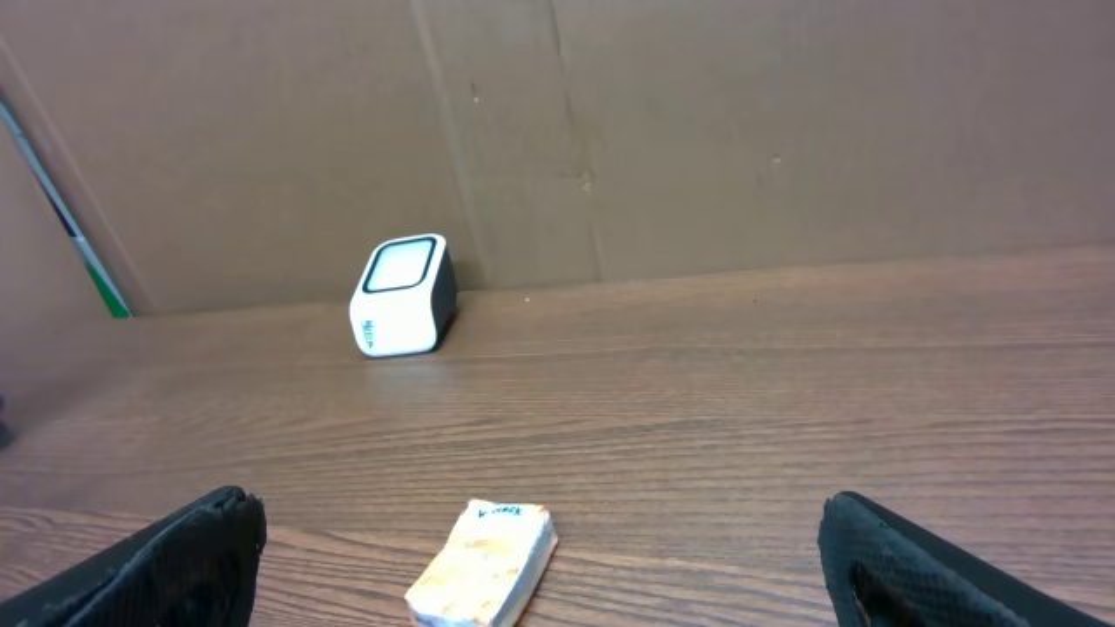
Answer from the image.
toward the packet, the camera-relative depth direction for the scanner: closer
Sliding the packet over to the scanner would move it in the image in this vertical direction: up.
